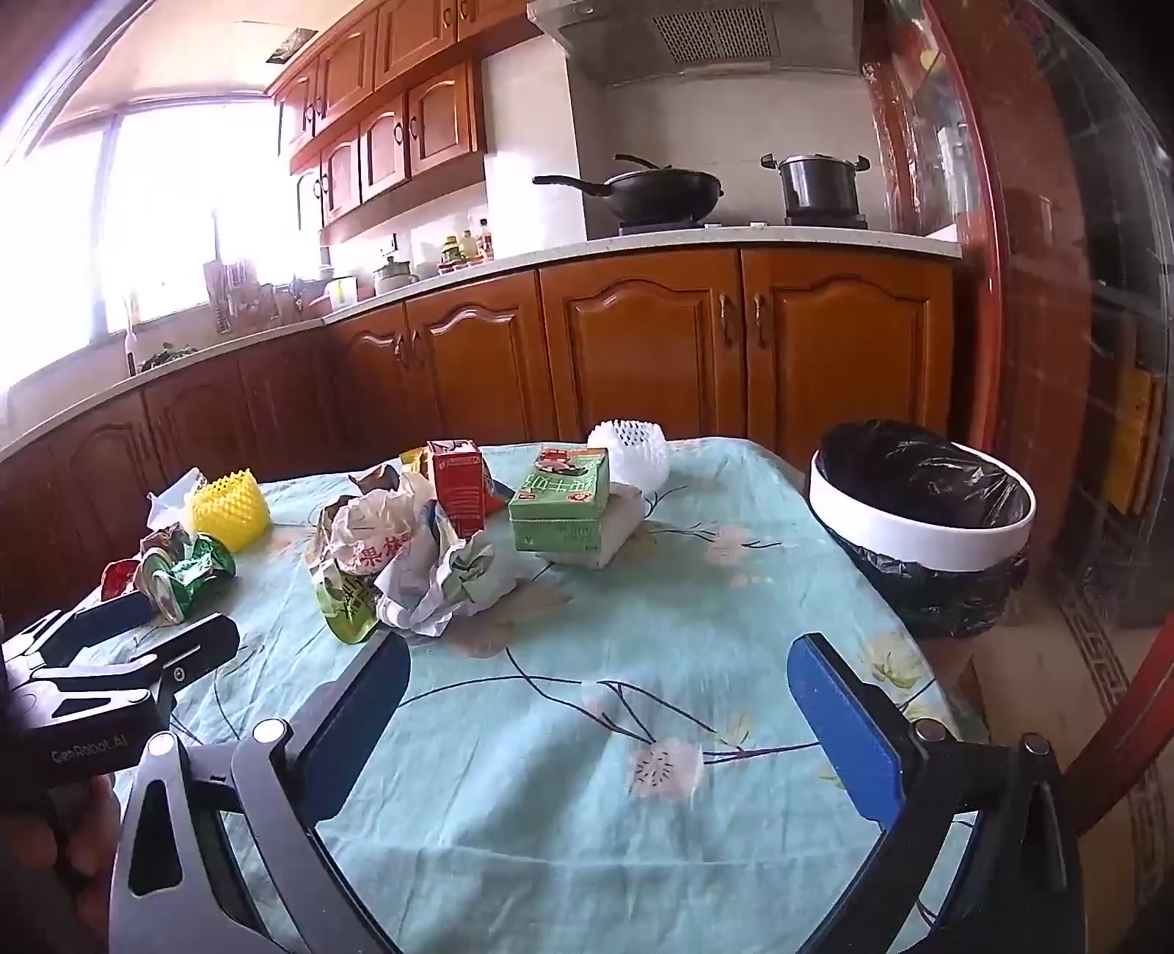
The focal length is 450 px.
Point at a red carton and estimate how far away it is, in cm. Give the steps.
Pixel: (454, 461)
Edges: (436, 491), (484, 486)
Span in pixels = sqrt((484 - 436)^2 + (491 - 486)^2) = 48 px
Real span: about 3.1 cm
Depth = focal length * real span / span in pixels = 450 * 3.1 / 48 = 29.1 cm
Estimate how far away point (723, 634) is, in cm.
21.4
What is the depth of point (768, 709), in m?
0.167
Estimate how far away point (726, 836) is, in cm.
12.0
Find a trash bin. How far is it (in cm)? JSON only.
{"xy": [874, 492], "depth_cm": 37.7}
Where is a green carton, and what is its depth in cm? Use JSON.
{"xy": [556, 508], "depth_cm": 24.0}
